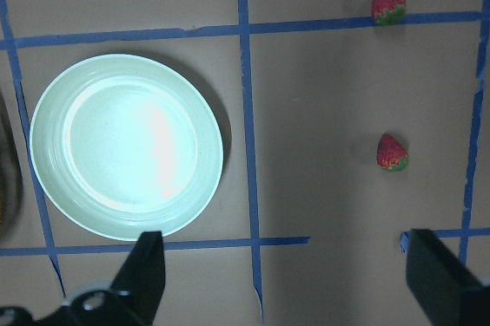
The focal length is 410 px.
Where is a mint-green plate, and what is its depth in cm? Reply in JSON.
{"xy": [128, 147], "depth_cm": 43.4}
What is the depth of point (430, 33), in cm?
40.4
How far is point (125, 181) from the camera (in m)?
0.444
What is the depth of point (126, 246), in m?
0.472
